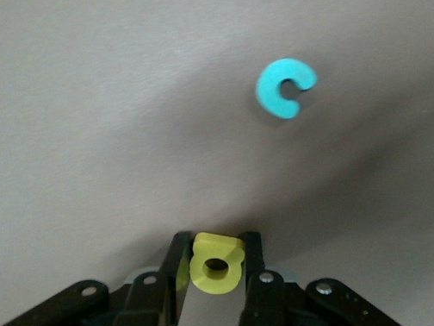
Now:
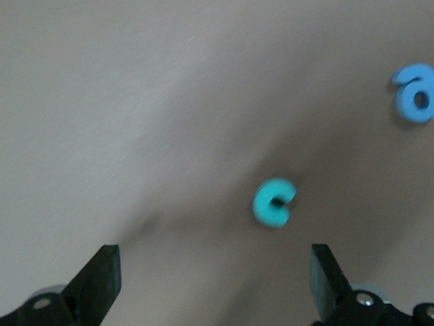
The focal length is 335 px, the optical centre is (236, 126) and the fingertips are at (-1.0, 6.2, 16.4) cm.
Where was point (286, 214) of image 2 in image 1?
[295, 106]
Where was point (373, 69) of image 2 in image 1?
out of view
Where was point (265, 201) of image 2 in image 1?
[271, 82]
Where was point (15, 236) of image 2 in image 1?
out of view
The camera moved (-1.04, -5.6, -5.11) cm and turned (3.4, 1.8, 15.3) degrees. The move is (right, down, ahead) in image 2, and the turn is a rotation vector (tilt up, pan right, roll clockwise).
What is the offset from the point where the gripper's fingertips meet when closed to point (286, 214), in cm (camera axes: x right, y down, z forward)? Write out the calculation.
Match in image 1: (295, 106)
Lens distortion: small
Corrected for the turn = (295, 106) rotated by (-3.4, -1.8, -15.3) degrees = (279, 112)
Shift in y = 112 − 214 = -102 px
Pixels from centre = 112 − 126 = -14 px
Depth = (focal length × move down − pixels from centre × move ahead) ÷ shift = (335 × (-5.6) − (-14) × (-5.11)) ÷ (-102) = (-1876 − 71.54) ÷ (-102) = -1947.54 ÷ (-102) = 19.1 cm
Right of the camera = (x − centre x) × depth ÷ focal length = (286 − 236) × 19.1 ÷ 335 = 2.9 cm
Down from the camera = (y − centre y) × depth ÷ focal length = (214 − 126) × 19.1 ÷ 335 = 5.0 cm
From the fingertips = (right, down, depth) − fingertips = (2.9, 5.0, 19.1) − (-1.0, 6.2, 16.4) = (3.9, -1.2, 2.7) cm
Between the fingers? no
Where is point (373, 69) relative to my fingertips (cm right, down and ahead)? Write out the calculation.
Match in image 1: out of view, so can't triangulate
Depth by eye ≈ 19.8 cm
Right of the camera = (x − centre x) × depth ÷ focal length = (373 − 236) × 19.8 ÷ 335 = 8.1 cm
Down from the camera = (y − centre y) × depth ÷ focal length = (69 − 126) × 19.8 ÷ 335 = -3.4 cm
From the fingertips = (right, down, depth) − fingertips = (8.1, -3.4, 19.8) − (-1.0, 6.2, 16.4) = (9.1, -9.6, 3.4) cm
Between the fingers? no
